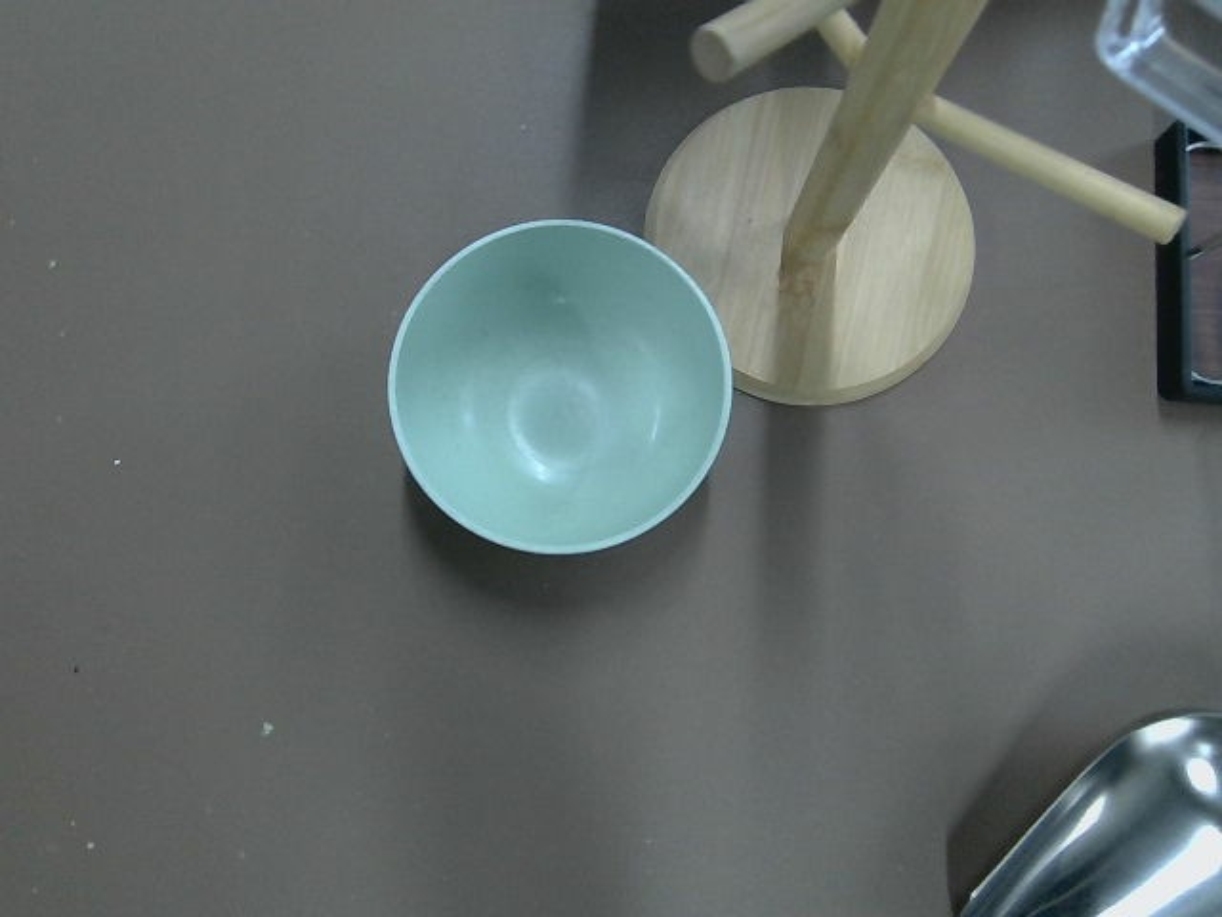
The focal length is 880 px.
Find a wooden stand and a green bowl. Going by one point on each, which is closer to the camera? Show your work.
Wooden stand: pixel (816, 214), depth ~ 34.7 cm
Green bowl: pixel (558, 386), depth ~ 39.1 cm
Compare the depths: 34.7 < 39.1
Closer: wooden stand
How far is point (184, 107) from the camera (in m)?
0.423
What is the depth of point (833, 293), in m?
0.392
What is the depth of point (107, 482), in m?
0.397
